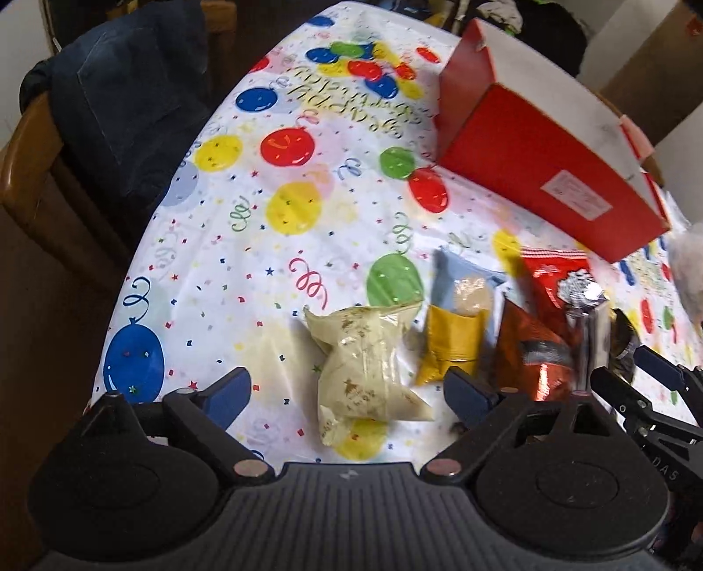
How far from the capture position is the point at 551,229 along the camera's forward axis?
30.9 cm

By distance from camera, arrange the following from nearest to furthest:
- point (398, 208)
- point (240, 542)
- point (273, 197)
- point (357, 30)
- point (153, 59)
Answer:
point (240, 542) → point (273, 197) → point (398, 208) → point (153, 59) → point (357, 30)

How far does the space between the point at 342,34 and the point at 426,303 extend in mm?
402

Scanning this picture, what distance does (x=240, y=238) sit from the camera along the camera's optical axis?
0.716ft

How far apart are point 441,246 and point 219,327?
172 mm

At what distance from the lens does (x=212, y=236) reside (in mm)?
213

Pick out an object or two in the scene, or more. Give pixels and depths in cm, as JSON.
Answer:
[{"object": "balloon tablecloth", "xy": [286, 211], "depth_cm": 23.4}, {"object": "cream crinkly pouch", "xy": [365, 365], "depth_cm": 16.5}, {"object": "pale blue packet", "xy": [462, 281], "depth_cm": 23.0}]

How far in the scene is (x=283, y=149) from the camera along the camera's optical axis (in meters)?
0.255

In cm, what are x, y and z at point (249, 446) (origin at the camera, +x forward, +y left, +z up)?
(17.2, 5.8, -9.1)

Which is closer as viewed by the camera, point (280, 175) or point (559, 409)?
point (559, 409)

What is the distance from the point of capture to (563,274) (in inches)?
10.07

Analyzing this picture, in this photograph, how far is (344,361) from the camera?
16.7 centimetres

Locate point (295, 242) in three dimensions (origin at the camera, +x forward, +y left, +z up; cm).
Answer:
(22.7, 3.7, 3.5)

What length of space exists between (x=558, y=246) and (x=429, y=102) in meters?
0.224

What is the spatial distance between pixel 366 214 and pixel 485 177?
13.4 cm

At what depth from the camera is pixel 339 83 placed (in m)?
0.309

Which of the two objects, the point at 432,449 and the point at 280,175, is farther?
the point at 280,175

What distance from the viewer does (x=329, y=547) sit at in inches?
1.58
